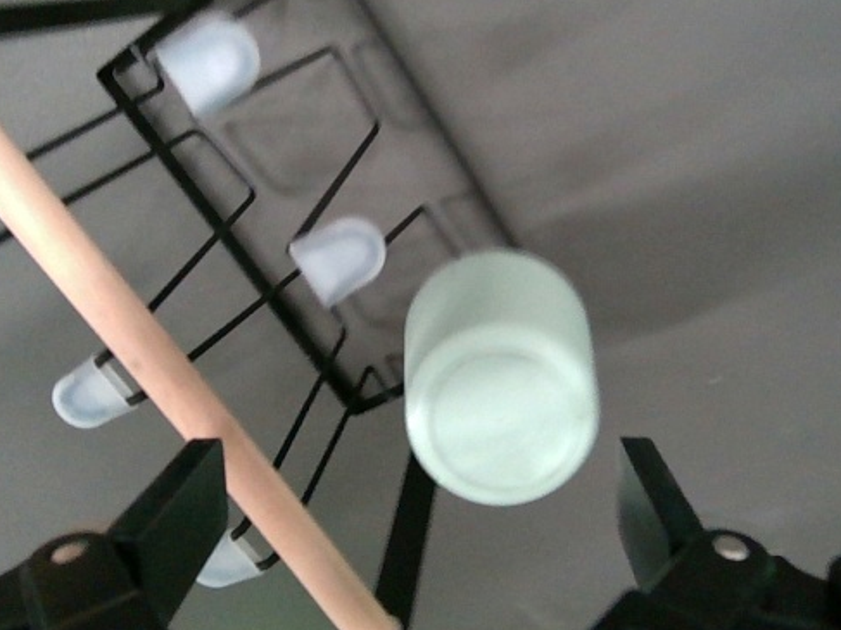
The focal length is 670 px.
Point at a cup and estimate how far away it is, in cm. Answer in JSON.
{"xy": [499, 370], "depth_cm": 18.9}
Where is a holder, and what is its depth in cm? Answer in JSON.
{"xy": [328, 37], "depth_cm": 31.9}
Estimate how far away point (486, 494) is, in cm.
19.9
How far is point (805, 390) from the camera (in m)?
0.364
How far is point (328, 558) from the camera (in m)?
0.203
